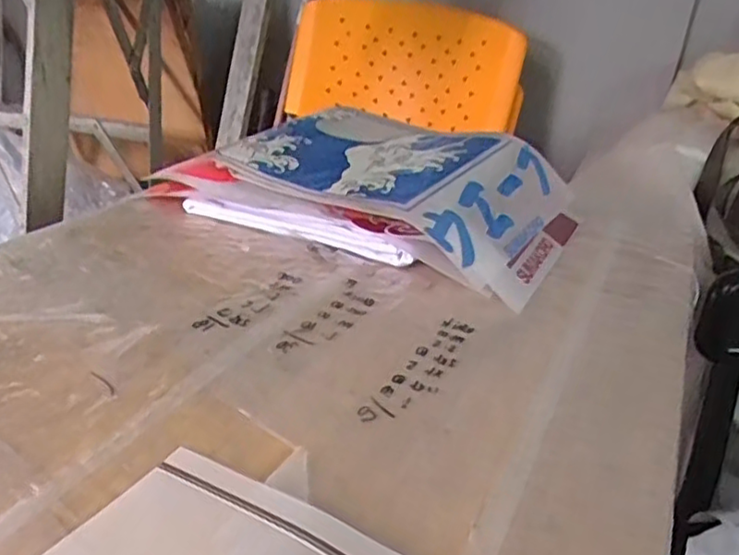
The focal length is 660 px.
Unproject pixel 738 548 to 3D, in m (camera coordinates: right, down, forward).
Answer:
(0.402, 0.295, 0.715)

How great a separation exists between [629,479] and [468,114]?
1027mm

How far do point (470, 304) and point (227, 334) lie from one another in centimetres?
19.8

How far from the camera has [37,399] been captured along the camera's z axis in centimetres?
39.0

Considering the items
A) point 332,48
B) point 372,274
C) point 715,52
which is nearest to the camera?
point 372,274

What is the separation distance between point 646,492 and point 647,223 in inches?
18.11

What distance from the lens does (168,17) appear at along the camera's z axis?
135.5 cm

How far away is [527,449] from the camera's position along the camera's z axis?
0.39 m

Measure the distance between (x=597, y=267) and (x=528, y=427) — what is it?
0.27m

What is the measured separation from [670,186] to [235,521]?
79.4 cm

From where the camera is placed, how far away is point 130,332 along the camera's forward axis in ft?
1.51

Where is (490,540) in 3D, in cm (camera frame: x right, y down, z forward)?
(6.0, 13.0, 32.4)

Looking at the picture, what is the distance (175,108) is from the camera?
148.5cm

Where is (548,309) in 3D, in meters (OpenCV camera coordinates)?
(0.150, 0.027, 0.551)

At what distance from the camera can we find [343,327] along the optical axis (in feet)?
1.63

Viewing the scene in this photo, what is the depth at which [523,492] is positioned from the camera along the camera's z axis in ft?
1.16

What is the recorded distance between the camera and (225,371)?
431mm

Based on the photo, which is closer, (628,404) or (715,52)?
(628,404)

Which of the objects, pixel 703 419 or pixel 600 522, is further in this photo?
pixel 703 419

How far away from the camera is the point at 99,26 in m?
1.49

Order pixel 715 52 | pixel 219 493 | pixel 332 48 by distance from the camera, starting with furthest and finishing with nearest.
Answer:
pixel 332 48, pixel 715 52, pixel 219 493

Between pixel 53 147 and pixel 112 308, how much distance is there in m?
0.78

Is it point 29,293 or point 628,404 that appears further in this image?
point 29,293
